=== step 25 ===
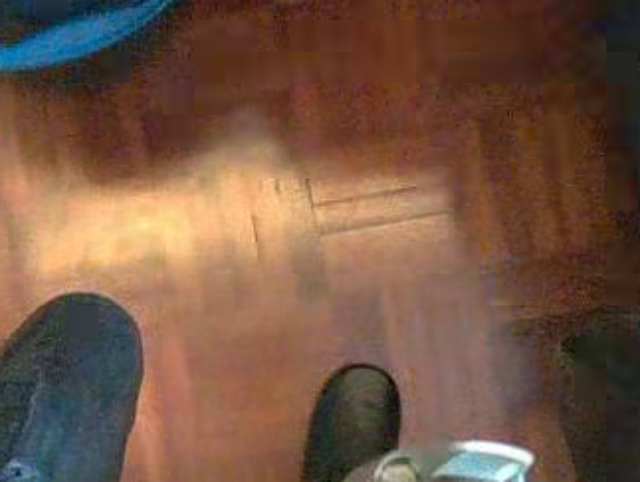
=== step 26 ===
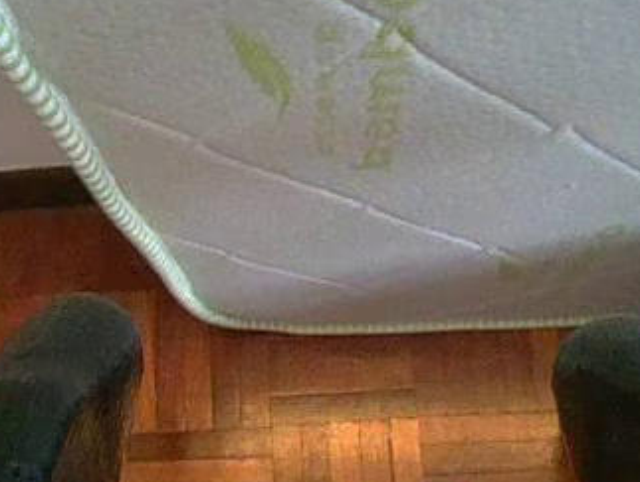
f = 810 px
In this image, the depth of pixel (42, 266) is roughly 70.5 cm.
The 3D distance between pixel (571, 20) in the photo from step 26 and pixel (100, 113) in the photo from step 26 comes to 16.1 cm.
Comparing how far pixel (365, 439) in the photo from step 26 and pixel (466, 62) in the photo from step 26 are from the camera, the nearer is pixel (466, 62) in the photo from step 26.
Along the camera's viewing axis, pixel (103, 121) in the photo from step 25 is 65.3 cm out.
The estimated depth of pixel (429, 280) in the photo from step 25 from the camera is 65.5 cm.
